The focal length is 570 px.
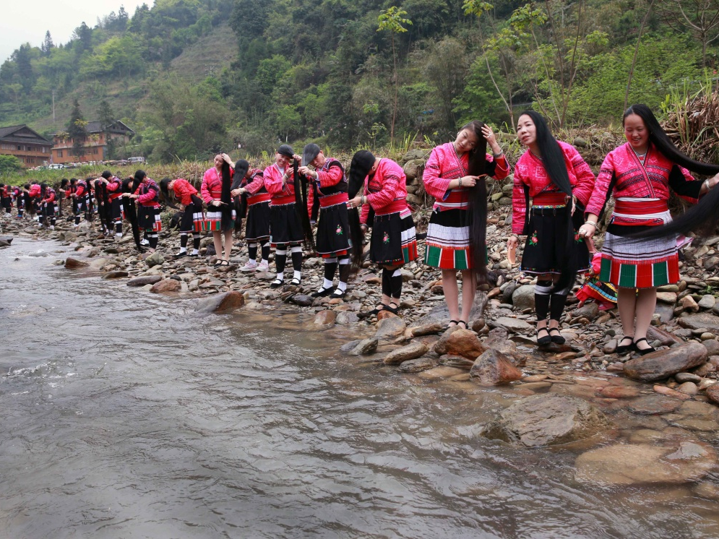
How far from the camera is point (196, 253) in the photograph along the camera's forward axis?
12.2m

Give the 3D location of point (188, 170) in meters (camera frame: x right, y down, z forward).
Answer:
(-6.54, -3.76, 21.82)

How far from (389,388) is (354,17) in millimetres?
47124

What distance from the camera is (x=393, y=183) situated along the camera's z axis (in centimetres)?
629

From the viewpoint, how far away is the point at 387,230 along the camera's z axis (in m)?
6.39

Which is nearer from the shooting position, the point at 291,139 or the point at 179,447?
the point at 179,447

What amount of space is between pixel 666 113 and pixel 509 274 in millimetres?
2701

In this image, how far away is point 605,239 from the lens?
4.67m

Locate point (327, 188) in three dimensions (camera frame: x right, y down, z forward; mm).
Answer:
(-407, -1030, 7325)

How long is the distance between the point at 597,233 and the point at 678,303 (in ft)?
7.03

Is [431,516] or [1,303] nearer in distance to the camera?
[431,516]

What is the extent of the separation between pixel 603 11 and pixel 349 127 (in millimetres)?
13139

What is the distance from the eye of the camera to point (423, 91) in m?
27.7

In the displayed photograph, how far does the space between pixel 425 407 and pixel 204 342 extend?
2.81m

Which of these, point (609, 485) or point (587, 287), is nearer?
point (609, 485)

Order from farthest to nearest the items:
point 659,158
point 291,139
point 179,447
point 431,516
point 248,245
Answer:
point 291,139 > point 248,245 > point 659,158 > point 179,447 > point 431,516

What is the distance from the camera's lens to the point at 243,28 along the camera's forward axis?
61.3 metres

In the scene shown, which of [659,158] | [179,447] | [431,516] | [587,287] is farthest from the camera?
[587,287]

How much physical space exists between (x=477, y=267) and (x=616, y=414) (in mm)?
1927

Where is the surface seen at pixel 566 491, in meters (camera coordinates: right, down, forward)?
(1.00, 1.07, 2.76)

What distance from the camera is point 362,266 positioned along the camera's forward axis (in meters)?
8.17

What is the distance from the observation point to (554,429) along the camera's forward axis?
3.28 meters

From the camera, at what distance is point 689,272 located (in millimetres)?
6017
